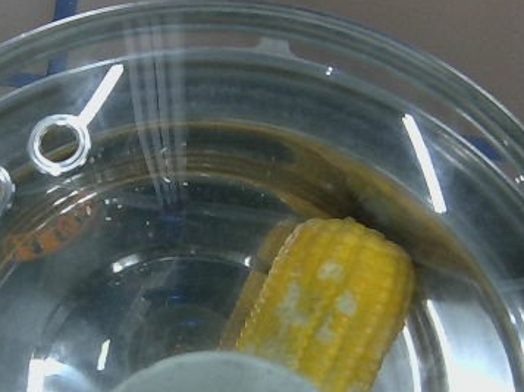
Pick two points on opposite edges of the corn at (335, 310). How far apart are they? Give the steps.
Physical size ≈ 4.8 cm
Opposite edges: (270, 270), (390, 344)
Size in the image = √((390 − 270)² + (344 − 270)²) = 141 px
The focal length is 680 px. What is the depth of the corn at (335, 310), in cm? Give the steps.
Distance = focal length × physical size / size in the image = 680 × 4.8 / 141 = 23.1 cm
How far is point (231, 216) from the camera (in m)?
0.27
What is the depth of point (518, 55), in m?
0.33
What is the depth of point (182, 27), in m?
0.19
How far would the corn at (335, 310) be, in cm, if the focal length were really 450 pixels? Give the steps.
Distance = focal length × physical size / size in the image = 450 × 4.8 / 141 = 15.3 cm
